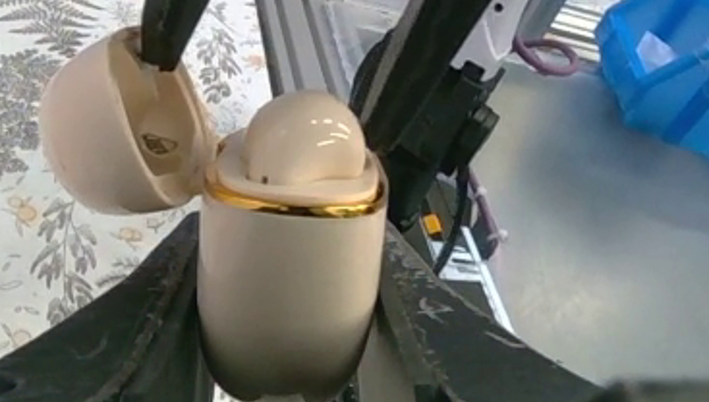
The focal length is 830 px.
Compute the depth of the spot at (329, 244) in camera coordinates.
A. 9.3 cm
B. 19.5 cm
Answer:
A.
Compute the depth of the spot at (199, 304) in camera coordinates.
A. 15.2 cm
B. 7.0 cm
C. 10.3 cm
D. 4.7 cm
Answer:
C.
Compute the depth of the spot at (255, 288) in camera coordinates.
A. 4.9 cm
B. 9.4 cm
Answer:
B.
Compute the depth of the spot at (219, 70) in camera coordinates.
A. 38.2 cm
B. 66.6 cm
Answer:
B.
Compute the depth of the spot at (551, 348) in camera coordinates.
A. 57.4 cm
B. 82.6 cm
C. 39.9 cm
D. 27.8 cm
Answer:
A.
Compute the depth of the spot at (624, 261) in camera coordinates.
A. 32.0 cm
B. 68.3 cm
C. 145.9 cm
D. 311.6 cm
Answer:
B.
